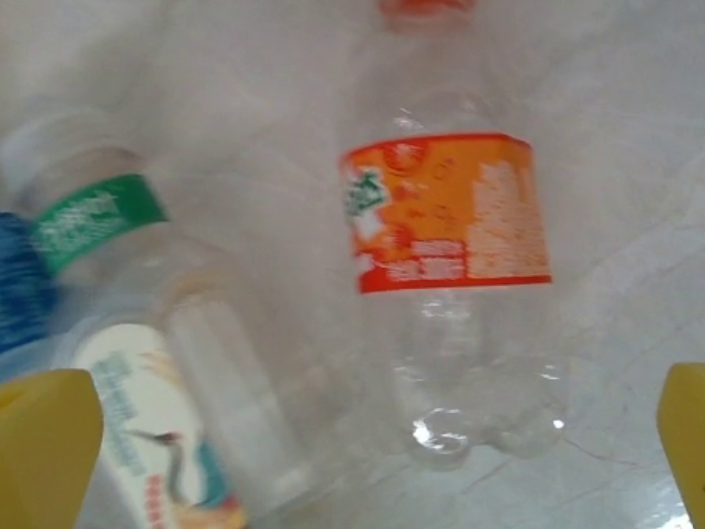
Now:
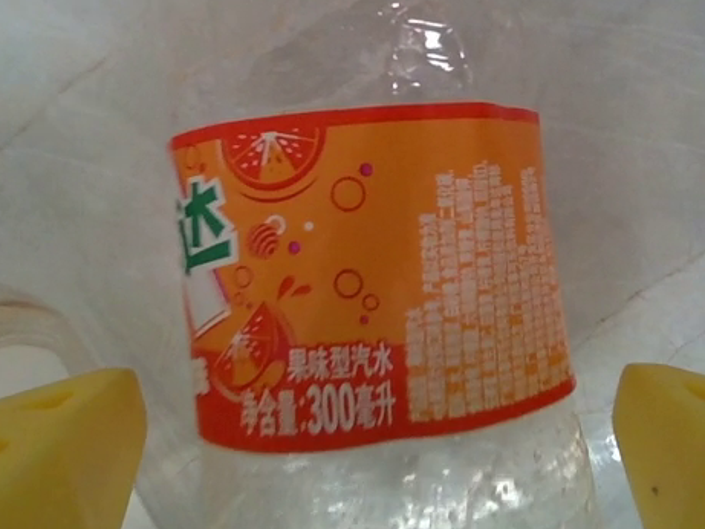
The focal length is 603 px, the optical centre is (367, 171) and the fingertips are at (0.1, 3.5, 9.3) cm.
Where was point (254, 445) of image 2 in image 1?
[397, 286]
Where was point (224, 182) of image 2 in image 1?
[382, 169]
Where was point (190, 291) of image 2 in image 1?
[360, 222]
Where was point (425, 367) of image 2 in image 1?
[476, 252]
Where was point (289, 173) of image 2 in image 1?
[414, 163]
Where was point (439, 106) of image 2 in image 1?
[482, 134]
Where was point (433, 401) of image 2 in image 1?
[480, 269]
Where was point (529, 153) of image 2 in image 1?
[526, 161]
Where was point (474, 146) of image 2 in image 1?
[499, 152]
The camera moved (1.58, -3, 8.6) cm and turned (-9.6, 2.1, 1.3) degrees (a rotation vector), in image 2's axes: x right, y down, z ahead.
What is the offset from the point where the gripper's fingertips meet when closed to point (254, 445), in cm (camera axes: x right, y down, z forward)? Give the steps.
Match in image 1: (397, 286)
Lens distortion: small
Corrected for the turn = (397, 286) rotated by (9.6, -2.1, -1.3) degrees = (376, 183)
Parallax in y = 183 - 445 = -262 px
Pixels from centre = 183 - 171 = 12 px
Depth = (focal length * move down - pixels from centre * move ahead) / parallax = (603 * (-3) - 12 * 8.6) / (-262) = (-1809 - 103.2) / (-262) = -1912.2 / (-262) = 7.3 cm
Right of the camera = (x - centre x) * depth / focal length = (254 - 367) * 7.3 / 603 = -1.4 cm
Down from the camera = (y - centre y) * depth / focal length = (445 - 171) * 7.3 / 603 = 3.3 cm
From the fingertips = (right, down, depth) - fingertips = (-1.4, 3.3, 7.3) - (0.1, 3.5, 9.3) = (-1.5, -0.2, -2.0) cm
Would the fingertips close on that exact spot? maybe
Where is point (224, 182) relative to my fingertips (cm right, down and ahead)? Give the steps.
Match in image 1: (382, 169)
Lens distortion: small
Corrected for the turn = (382, 169) rotated by (9.6, -2.1, -1.3) degrees = (359, 67)
Parallax in x = 359 - 224 = 135 px
Pixels from centre = 359 - 367 = -8 px
Depth = (focal length * move right - pixels from centre * move ahead) / parallax = (603 * 1.58 - (-8) * 8.6) / 135 = (952.74 - (-68.8)) / 135 = 1021.54 / 135 = 7.6 cm
Right of the camera = (x - centre x) * depth / focal length = (224 - 367) * 7.6 / 603 = -1.8 cm
Down from the camera = (y - centre y) * depth / focal length = (182 - 171) * 7.6 / 603 = 0.1 cm
From the fingertips = (right, down, depth) - fingertips = (-1.8, 0.1, 7.6) - (0.1, 3.5, 9.3) = (-1.9, -3.4, -1.7) cm
Would the fingertips close on that exact spot? no
